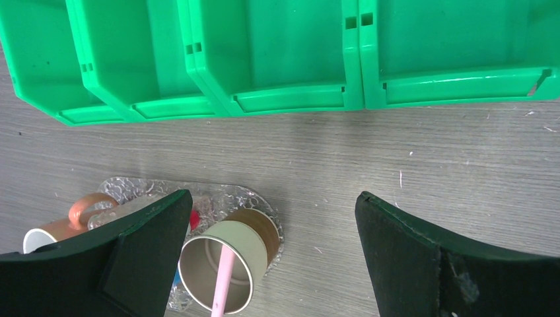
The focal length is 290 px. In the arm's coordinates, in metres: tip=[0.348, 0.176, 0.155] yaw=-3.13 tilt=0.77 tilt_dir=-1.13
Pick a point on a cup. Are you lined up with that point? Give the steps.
Cup: at (245, 231)
Where the gripper would land if lowered vertically: (327, 155)
Error right in the picture: about -0.061 m
Error up in the picture: about -0.064 m
Picture right, in the arm's axes = (cos(yaw), sin(yaw)) = (cos(-3.13), sin(-3.13)) = (-1.000, -0.012)
Picture up, in the arm's axes = (-sin(yaw), cos(yaw)) = (0.012, -1.000)
Move = error right * picture right + error up * picture up = -0.061 * (-1.000, -0.012) + (-0.064) * (0.012, -1.000) = (0.060, 0.065) m
New position = tip + move = (0.348, 0.176) + (0.060, 0.065) = (0.408, 0.241) m
Distance to move = sqrt(0.060^2 + 0.065^2) = 0.088 m
Lined up (within 0.02 m)? 0.088 >= 0.02, so no
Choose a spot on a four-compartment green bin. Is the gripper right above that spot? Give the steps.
Four-compartment green bin: at (115, 61)
Where the gripper would land if lowered vertically: (327, 155)
Error right in the picture: about -0.196 m
Error up in the picture: about 0.092 m
Picture right, in the arm's axes = (cos(yaw), sin(yaw)) = (cos(-3.13), sin(-3.13)) = (-1.000, -0.012)
Picture up, in the arm's axes = (-sin(yaw), cos(yaw)) = (0.012, -1.000)
Move = error right * picture right + error up * picture up = -0.196 * (-1.000, -0.012) + 0.092 * (0.012, -1.000) = (0.197, -0.090) m
New position = tip + move = (0.348, 0.176) + (0.197, -0.090) = (0.545, 0.086) m
Distance to move = sqrt(0.197^2 + (-0.090)^2) = 0.217 m
Lined up (within 0.02 m)? 0.217 >= 0.02, so no
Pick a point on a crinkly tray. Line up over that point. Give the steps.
Crinkly tray: at (218, 199)
Where the gripper would land if lowered vertically: (327, 155)
Error right in the picture: about -0.127 m
Error up in the picture: about -0.060 m
Picture right, in the arm's axes = (cos(yaw), sin(yaw)) = (cos(-3.13), sin(-3.13)) = (-1.000, -0.012)
Picture up, in the arm's axes = (-sin(yaw), cos(yaw)) = (0.012, -1.000)
Move = error right * picture right + error up * picture up = -0.127 * (-1.000, -0.012) + (-0.060) * (0.012, -1.000) = (0.126, 0.062) m
New position = tip + move = (0.348, 0.176) + (0.126, 0.062) = (0.474, 0.238) m
Distance to move = sqrt(0.126^2 + 0.062^2) = 0.140 m
Lined up before the move (within 0.02 m)? 0.140 >= 0.02, so no
